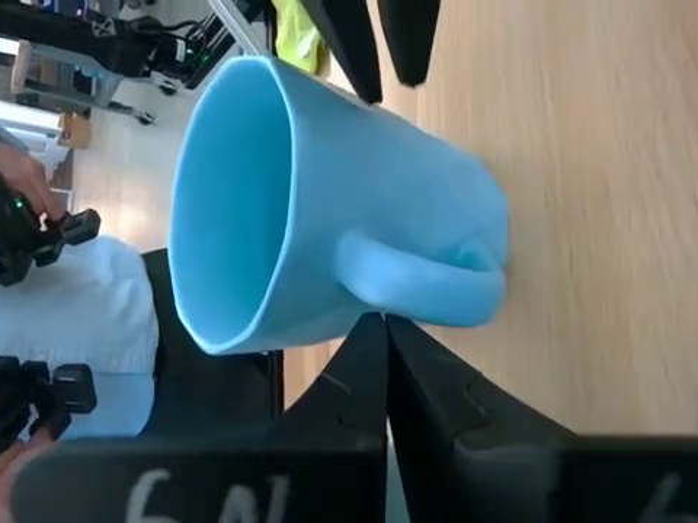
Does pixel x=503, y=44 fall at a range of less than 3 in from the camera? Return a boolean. False
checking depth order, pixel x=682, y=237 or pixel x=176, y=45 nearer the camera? Pixel x=682, y=237.
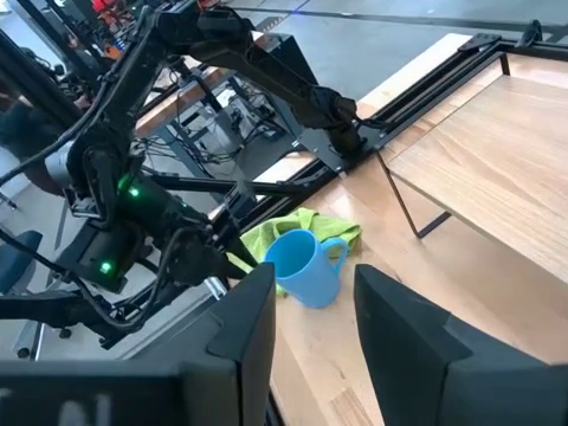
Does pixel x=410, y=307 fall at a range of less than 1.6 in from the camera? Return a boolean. False
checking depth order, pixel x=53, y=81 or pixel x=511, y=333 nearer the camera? Pixel x=511, y=333.
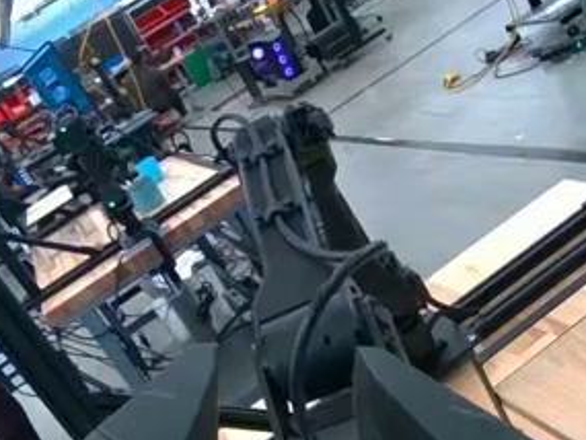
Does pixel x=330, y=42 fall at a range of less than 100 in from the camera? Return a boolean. False
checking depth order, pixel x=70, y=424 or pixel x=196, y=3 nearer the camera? Pixel x=70, y=424.
